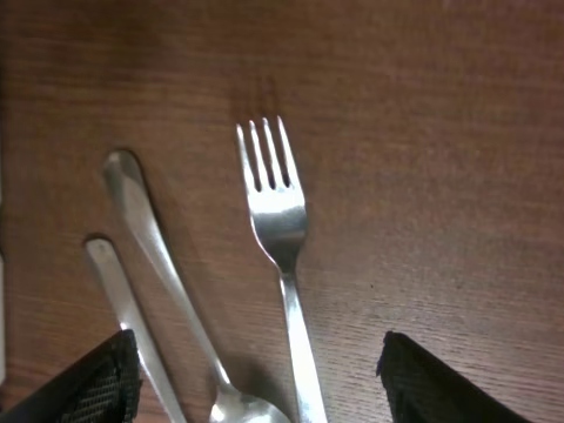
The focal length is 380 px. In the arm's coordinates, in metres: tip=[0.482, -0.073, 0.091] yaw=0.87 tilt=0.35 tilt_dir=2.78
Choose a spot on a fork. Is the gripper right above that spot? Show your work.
Fork: pixel (276, 195)
Going straight down, the gripper lands at: (282, 263)
Gap right in the image ≈ -0.003 m
Gap up in the image ≈ 0.033 m
Image right, in the arm's axes = (cos(yaw), sin(yaw)) = (cos(0.87), sin(0.87)) = (0.645, 0.764)
Image up, in the arm's axes = (-sin(yaw), cos(yaw)) = (-0.764, 0.645)
Move = gap right × image right + gap up × image up = -0.003 × (0.645, 0.764) + 0.033 × (-0.764, 0.645) = (-0.027, 0.019) m
Goal = tip + move = (0.482, -0.073) + (-0.027, 0.019) = (0.455, -0.054) m
Length of the move = √((-0.027)² + 0.019²) = 0.033 m
Lined up (within 0.02 m)? 0.033 ≥ 0.02, so no
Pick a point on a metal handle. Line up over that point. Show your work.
Metal handle: pixel (101, 253)
Going straight down, the gripper lands at: (282, 263)
Gap right in the image ≈ -0.093 m
Gap up in the image ≈ 0.002 m
Image right, in the arm's axes = (cos(yaw), sin(yaw)) = (cos(0.87), sin(0.87)) = (0.645, 0.764)
Image up, in the arm's axes = (-sin(yaw), cos(yaw)) = (-0.764, 0.645)
Move = gap right × image right + gap up × image up = -0.093 × (0.645, 0.764) + 0.002 × (-0.764, 0.645) = (-0.062, -0.070) m
Goal = tip + move = (0.482, -0.073) + (-0.062, -0.070) = (0.420, -0.143) m
Length of the move = √((-0.062)² + (-0.070)²) = 0.094 m
Lined up already (within 0.02 m)? 0.094 ≥ 0.02, so no
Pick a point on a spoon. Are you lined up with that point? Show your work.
Spoon: pixel (125, 192)
Going straight down, the gripper lands at: (282, 263)
Gap right in the image ≈ -0.079 m
Gap up in the image ≈ 0.034 m
Image right, in the arm's axes = (cos(yaw), sin(yaw)) = (cos(0.87), sin(0.87)) = (0.645, 0.764)
Image up, in the arm's axes = (-sin(yaw), cos(yaw)) = (-0.764, 0.645)
Move = gap right × image right + gap up × image up = -0.079 × (0.645, 0.764) + 0.034 × (-0.764, 0.645) = (-0.077, -0.038) m
Goal = tip + move = (0.482, -0.073) + (-0.077, -0.038) = (0.405, -0.111) m
Length of the move = √((-0.077)² + (-0.038)²) = 0.086 m
Lined up (within 0.02 m)? 0.086 ≥ 0.02, so no
